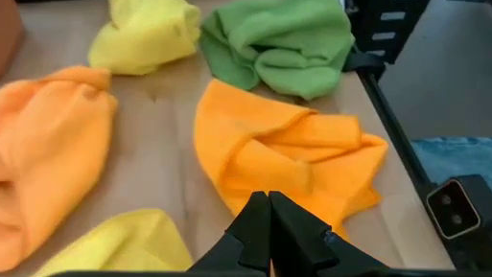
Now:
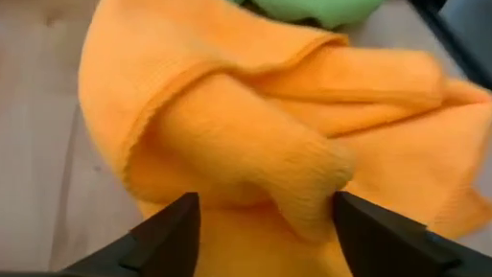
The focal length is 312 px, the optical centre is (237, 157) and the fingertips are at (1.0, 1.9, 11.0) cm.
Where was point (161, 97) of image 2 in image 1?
[230, 153]
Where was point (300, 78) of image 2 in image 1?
[291, 133]
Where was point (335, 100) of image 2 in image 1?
[309, 145]
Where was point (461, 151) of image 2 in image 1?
[362, 171]
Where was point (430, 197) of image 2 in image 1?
[346, 193]
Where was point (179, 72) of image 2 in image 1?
[236, 142]
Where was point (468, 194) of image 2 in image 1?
[368, 189]
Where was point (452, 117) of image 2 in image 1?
[364, 153]
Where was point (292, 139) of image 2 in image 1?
[287, 167]
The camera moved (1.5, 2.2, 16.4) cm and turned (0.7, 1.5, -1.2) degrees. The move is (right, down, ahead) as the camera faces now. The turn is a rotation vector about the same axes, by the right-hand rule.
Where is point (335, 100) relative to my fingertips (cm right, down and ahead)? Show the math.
Same point in image 1: (309, 145)
Lens distortion: small
With the camera's turn undone = (309, 145) rotated by (-0.7, -1.5, 1.2) degrees = (301, 150)
Shift in y = 150 − 100 = 50 px
Pixels from centre = 150 − 157 = -7 px
Depth = (focal length × move down − pixels from centre × move ahead) ÷ shift = (312 × 2.2 − (-7) × 16.4) ÷ 50 = (686.4 − (-114.8)) ÷ 50 = 801.2 ÷ 50 = 16.0 cm
Right of the camera = (x − centre x) × depth ÷ focal length = (335 − 237) × 16.0 ÷ 312 = 5.0 cm
Down from the camera = (y − centre y) × depth ÷ focal length = (100 − 157) × 16.0 ÷ 312 = -2.9 cm
From the fingertips = (right, down, depth) − fingertips = (5.0, -2.9, 16.0) − (1.0, 1.9, 11.0) = (4.0, -4.8, 5.0) cm
Between the fingers? no
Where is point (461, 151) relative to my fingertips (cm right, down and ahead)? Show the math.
Same point in image 1: (362, 171)
Lens distortion: small
With the camera's turn undone = (362, 171) rotated by (-0.7, -1.5, 1.2) degrees = (352, 177)
Shift in x = 352 − 461 = -109 px
Pixels from centre = 352 − 237 = 115 px
Depth = (focal length × move right − pixels from centre × move ahead) ÷ shift = (312 × 1.5 − 115 × 16.4) ÷ (-109) = (468 − 1886) ÷ (-109) = -1418 ÷ (-109) = 13.0 cm
Right of the camera ≈ 9.5 cm
Down from the camera ≈ -0.2 cm
From the fingertips = (right, down, depth) − fingertips = (9.5, -0.2, 13.0) − (1.0, 1.9, 11.0) = (8.5, -2.1, 2.0) cm
Between the fingers? no
